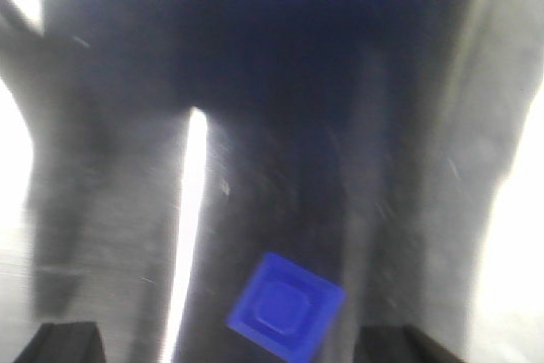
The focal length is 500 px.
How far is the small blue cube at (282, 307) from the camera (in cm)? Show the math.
Actual size ≈ 4.5 cm
Edge pixels: (246, 287), (324, 331)
Size in the image = √((324 − 246)² + (331 − 287)²) = 90 px
Depth = focal length × actual size ÷ size in the image = 500 × 4.5 ÷ 90 = 25.0 cm
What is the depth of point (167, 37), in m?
0.39
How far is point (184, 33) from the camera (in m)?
0.39
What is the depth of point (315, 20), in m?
0.37
